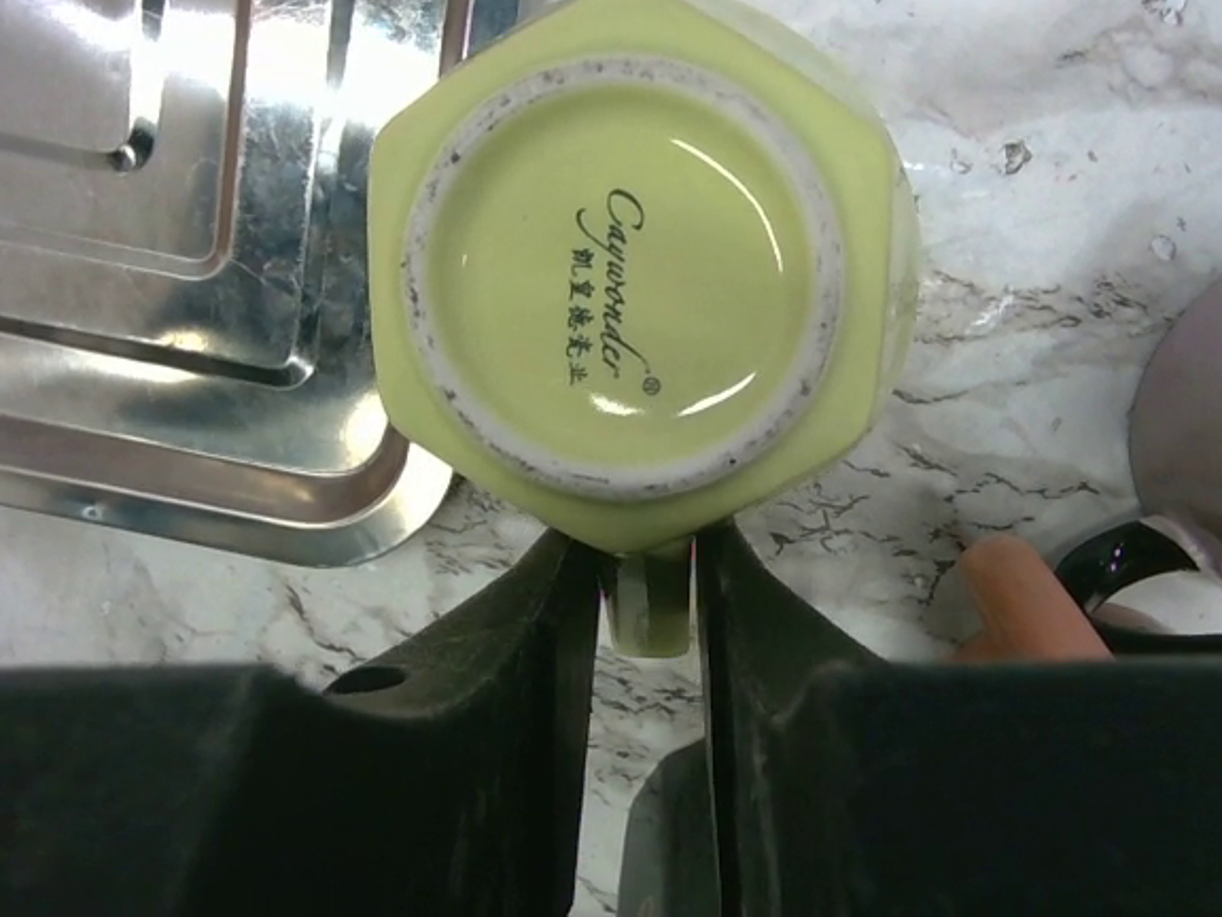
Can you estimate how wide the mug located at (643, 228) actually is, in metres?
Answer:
0.060 metres
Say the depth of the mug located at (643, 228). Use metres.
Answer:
0.090 metres
